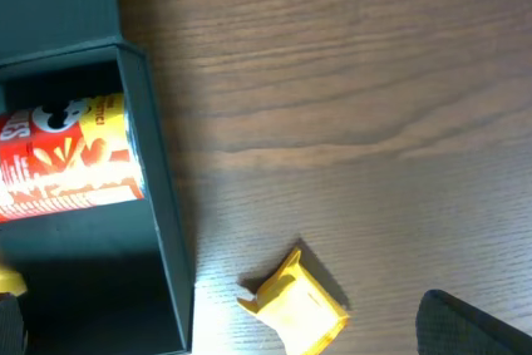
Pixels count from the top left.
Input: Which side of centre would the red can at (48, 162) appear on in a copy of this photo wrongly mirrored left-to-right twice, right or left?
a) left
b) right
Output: a)
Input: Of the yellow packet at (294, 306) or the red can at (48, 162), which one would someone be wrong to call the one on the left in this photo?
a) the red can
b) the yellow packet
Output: b)
